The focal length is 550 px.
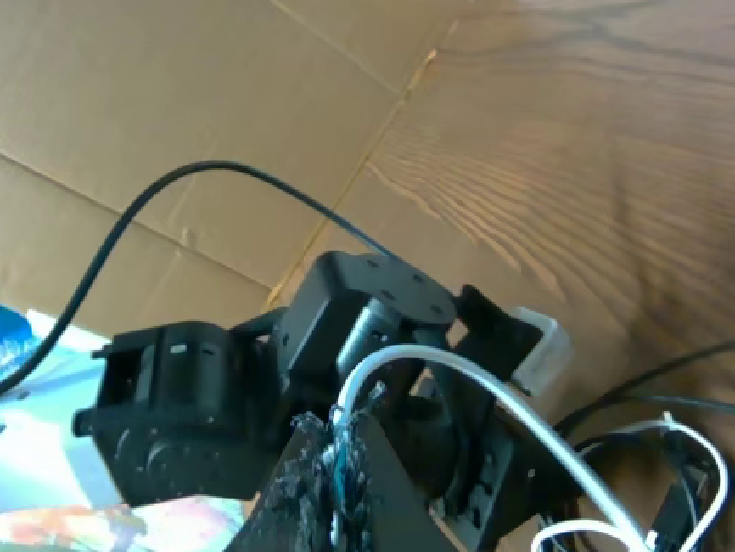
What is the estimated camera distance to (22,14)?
0.678 metres

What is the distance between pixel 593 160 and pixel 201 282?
0.637 meters

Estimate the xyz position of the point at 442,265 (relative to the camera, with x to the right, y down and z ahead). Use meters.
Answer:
(0.079, -0.011, 0.603)

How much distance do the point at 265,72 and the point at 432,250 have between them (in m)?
0.394

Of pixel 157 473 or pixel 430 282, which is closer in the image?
pixel 157 473

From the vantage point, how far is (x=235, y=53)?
778 mm

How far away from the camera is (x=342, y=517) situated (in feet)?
0.219

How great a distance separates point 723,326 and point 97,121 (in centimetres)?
76.9

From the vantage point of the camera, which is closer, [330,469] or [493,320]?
[330,469]

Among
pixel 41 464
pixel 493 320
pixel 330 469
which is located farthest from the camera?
pixel 493 320

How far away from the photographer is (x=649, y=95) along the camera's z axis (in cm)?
47.5

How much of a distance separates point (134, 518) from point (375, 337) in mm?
1025

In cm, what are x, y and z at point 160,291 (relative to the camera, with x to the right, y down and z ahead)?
(-34.2, 2.5, 88.6)

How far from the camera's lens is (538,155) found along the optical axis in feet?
1.821

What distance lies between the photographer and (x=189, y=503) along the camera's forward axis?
3.527 feet

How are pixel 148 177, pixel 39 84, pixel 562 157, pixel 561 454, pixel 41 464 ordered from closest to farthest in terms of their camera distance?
pixel 41 464
pixel 561 454
pixel 562 157
pixel 39 84
pixel 148 177

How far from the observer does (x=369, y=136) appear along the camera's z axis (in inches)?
35.16

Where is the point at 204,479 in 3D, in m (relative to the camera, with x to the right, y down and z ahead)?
(-0.073, 0.091, 0.242)

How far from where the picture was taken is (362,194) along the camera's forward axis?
2.796 ft

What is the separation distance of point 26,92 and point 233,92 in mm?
283

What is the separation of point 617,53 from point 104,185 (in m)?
0.686

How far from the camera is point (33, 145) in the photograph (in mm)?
741

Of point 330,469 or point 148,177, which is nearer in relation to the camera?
point 330,469
